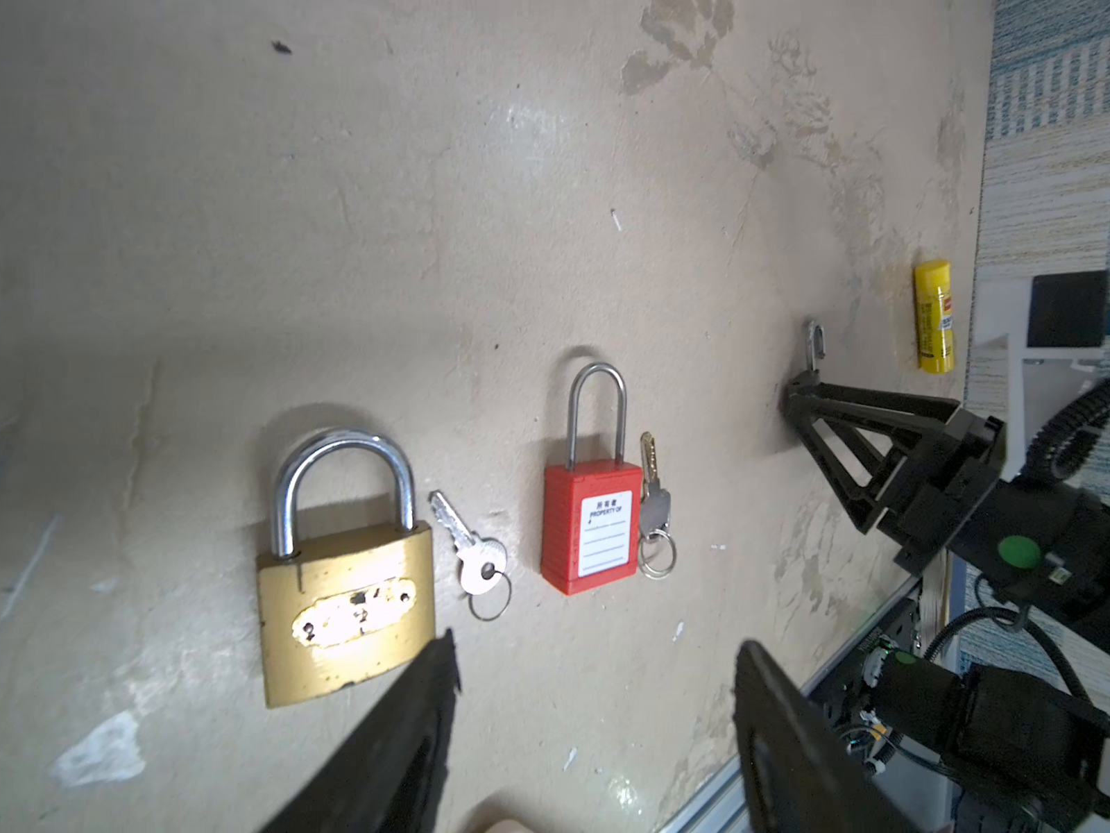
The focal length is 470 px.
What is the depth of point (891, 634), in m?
0.458
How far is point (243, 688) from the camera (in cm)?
13.7
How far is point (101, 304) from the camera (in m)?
0.112
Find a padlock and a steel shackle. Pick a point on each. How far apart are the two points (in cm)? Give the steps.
Padlock: pixel (347, 585), depth ≈ 13.6 cm
Steel shackle: pixel (342, 438), depth ≈ 13.7 cm
Offset in the image plane ≈ 4.0 cm
Depth offset = 13.7 - 13.6 = 0.1 cm
Total distance = sqrt(offset in the image plane^2 + depth offset^2) = sqrt(4.0^2 + 0.1^2) = 4.0 cm
